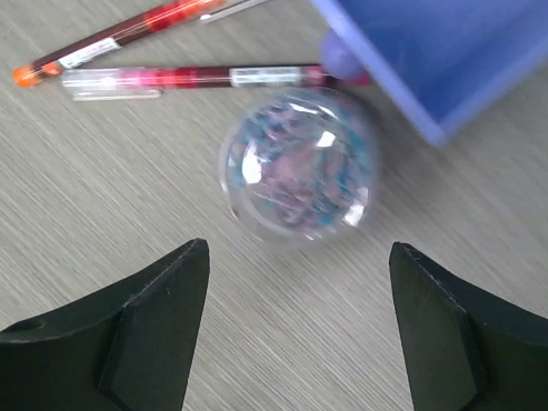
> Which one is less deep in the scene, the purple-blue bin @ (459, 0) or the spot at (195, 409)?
the purple-blue bin @ (459, 0)
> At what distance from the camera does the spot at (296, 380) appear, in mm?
241 mm
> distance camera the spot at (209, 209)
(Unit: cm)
22.3 cm
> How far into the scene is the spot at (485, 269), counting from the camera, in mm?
199 mm
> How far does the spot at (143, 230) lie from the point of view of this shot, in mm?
235 mm
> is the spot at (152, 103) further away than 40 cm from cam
no
